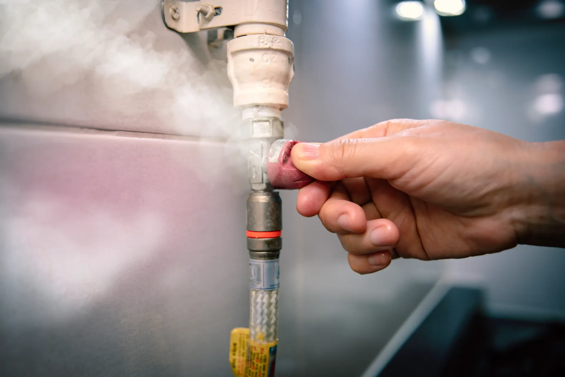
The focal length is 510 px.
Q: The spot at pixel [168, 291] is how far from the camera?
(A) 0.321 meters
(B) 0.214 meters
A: A
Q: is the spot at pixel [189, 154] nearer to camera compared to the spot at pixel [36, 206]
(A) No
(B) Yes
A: A
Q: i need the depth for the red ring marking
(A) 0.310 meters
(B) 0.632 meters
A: A
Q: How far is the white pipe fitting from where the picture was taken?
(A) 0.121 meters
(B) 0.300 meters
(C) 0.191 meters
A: B
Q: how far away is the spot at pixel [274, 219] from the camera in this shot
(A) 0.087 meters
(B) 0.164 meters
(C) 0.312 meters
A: C
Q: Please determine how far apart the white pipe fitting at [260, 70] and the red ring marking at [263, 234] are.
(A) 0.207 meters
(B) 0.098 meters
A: B
